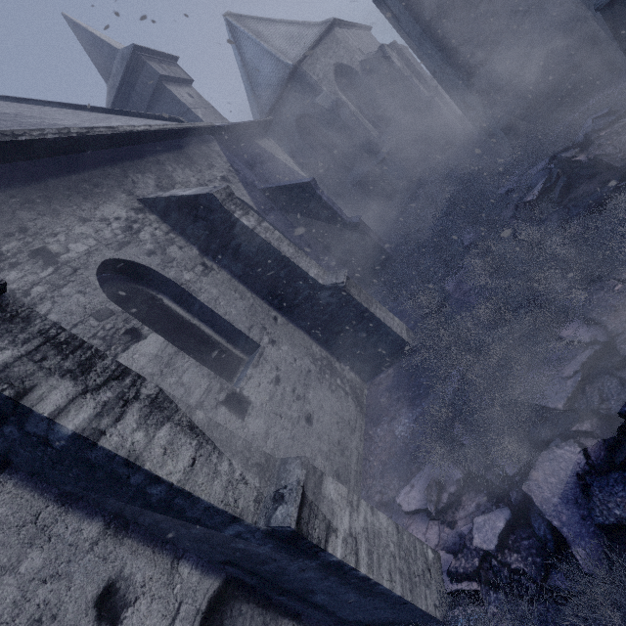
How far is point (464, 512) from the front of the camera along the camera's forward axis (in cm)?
366

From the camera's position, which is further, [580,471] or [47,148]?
[47,148]

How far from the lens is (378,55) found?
45.1 ft

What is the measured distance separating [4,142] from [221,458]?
4910 mm

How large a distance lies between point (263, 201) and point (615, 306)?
27.1 ft

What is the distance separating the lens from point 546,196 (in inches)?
228

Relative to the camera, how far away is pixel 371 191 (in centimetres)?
1580

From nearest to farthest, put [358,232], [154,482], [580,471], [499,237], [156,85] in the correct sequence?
[154,482], [580,471], [499,237], [358,232], [156,85]

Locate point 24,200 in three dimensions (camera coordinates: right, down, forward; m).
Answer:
(-3.97, -1.56, 4.31)

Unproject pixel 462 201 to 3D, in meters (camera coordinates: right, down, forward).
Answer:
(4.22, -3.17, 8.86)

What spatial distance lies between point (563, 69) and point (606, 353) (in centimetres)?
844

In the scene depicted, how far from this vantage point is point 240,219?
5.67 meters

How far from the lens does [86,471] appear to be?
2.53 m

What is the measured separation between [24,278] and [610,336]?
6.52 metres

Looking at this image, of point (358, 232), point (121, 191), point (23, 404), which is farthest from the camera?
point (358, 232)

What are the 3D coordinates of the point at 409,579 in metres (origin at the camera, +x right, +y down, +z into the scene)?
(0.91, 2.52, 2.96)

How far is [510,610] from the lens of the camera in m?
2.71

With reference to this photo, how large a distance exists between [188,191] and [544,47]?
9.16 m

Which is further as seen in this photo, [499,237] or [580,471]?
[499,237]

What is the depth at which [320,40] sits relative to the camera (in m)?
13.6

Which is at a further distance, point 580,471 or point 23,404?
point 580,471

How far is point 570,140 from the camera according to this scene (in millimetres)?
6465

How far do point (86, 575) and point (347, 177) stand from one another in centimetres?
1668
